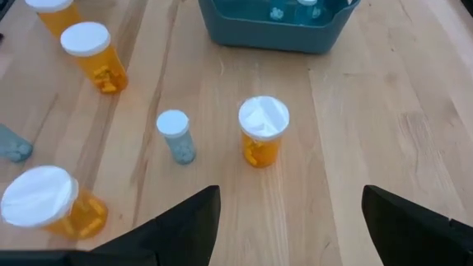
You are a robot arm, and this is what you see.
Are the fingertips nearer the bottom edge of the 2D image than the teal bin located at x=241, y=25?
yes
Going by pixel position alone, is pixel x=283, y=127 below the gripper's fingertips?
no
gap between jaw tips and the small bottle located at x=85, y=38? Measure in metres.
about 0.279 metres
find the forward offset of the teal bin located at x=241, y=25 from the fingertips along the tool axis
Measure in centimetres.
about 26.4 centimetres
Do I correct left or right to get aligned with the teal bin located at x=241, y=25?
left
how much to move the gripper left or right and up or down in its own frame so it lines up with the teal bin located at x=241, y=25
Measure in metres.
0.040 metres to the left; 0.084 metres up
